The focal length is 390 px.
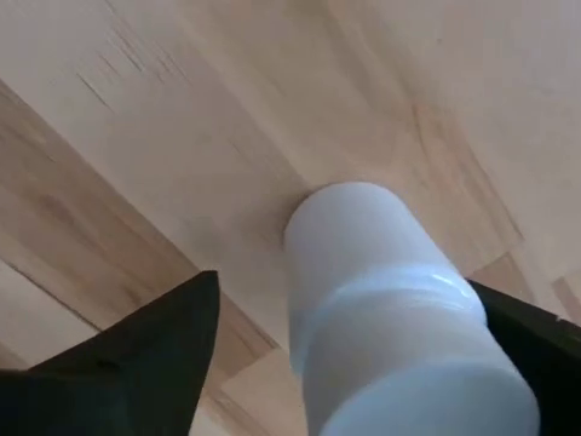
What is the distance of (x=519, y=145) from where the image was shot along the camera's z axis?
11.3 centimetres

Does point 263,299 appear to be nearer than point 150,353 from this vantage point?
No

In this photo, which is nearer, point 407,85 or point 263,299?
point 407,85

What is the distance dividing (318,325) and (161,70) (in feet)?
0.246

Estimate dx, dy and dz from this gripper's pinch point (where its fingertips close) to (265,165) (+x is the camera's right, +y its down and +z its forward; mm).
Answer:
(-19, -34, 3)

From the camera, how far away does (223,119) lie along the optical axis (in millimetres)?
107

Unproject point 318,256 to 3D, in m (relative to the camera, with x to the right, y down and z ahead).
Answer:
(0.006, 0.008, 0.087)

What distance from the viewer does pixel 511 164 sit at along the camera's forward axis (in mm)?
115

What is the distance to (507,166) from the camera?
0.379ft

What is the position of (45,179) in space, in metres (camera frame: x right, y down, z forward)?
(-0.069, -0.011, 0.111)

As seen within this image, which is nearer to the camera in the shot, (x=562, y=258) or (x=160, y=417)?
(x=160, y=417)

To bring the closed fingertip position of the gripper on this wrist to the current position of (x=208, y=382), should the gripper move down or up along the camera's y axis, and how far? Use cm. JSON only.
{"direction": "down", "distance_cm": 4.1}

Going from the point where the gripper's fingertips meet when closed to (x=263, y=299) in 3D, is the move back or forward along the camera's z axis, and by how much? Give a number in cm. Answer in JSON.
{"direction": "forward", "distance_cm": 2.1}

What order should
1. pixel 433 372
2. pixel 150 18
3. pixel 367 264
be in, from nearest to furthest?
pixel 433 372, pixel 367 264, pixel 150 18

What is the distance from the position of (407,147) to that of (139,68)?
0.075 meters

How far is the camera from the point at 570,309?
138mm

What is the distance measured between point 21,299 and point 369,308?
0.117 m

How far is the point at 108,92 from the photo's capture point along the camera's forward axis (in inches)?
4.04

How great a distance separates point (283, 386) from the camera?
0.478 feet

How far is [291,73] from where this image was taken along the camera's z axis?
10.3 centimetres

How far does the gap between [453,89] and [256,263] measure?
77 mm

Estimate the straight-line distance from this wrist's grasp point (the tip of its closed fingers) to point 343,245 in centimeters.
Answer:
2.8

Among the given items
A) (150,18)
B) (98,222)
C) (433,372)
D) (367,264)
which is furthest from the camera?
(98,222)

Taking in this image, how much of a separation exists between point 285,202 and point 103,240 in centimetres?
5.6

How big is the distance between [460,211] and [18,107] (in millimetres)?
128

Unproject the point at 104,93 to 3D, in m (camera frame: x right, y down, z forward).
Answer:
(-0.049, -0.033, 0.103)

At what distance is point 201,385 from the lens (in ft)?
0.299
